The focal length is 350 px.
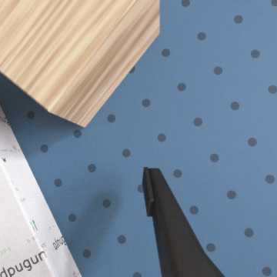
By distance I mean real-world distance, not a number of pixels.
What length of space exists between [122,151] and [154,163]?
1.5cm

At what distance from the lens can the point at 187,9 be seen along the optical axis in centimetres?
15.6

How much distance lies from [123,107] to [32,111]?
0.138 ft

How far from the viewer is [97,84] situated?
0.417 feet

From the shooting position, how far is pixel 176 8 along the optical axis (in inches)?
6.17

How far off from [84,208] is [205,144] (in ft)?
0.196

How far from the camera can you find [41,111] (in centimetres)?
15.8

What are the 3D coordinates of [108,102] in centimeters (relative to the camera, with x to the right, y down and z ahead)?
(-1.4, -1.6, 15.6)

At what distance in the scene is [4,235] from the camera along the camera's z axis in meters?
0.128

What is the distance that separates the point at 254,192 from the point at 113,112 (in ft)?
0.226

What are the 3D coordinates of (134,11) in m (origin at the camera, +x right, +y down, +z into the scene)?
(-0.001, -0.040, 0.109)

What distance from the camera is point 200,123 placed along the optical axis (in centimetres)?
15.3

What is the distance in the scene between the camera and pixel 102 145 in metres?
0.155

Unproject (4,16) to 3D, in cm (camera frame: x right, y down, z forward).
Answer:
(-4.1, -3.8, 10.5)

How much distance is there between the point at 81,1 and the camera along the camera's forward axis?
10.4 cm

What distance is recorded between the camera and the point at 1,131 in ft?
0.473
